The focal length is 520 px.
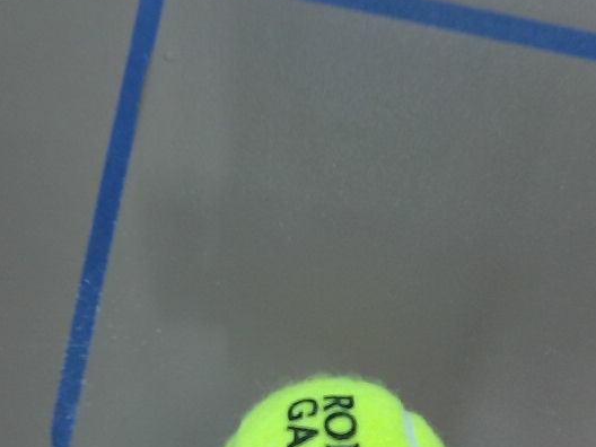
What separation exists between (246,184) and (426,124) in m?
0.08

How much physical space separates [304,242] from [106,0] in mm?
129

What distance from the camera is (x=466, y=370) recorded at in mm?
213

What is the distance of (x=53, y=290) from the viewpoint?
221 millimetres

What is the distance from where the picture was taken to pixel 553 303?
0.21 m

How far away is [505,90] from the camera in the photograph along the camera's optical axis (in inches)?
8.09

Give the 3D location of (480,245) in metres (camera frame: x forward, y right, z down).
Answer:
(0.210, 0.073, 0.009)

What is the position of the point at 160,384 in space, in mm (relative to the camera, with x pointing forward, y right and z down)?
(221, -58, 68)

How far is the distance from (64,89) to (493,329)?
0.664 ft

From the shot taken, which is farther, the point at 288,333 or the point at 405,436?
the point at 288,333

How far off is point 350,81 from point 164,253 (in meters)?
0.10

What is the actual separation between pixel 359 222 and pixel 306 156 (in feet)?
0.11

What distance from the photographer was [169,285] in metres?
0.22

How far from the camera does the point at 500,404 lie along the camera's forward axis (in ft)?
0.70

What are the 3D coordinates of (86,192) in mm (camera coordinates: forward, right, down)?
(218, -89, -13)

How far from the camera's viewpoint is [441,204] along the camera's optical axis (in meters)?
0.21

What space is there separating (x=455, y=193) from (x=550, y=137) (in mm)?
42

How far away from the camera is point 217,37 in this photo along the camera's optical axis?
211mm

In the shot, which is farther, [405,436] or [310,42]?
[310,42]

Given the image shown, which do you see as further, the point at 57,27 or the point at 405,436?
the point at 57,27

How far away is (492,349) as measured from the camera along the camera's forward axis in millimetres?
212
